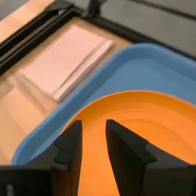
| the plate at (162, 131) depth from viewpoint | 0.273 meters |
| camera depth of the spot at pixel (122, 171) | 0.082 meters |
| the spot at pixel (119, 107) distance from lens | 0.290 meters |
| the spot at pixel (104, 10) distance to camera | 0.453 meters |
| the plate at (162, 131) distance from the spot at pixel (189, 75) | 0.115 meters |
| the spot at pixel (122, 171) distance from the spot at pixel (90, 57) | 0.311 meters |
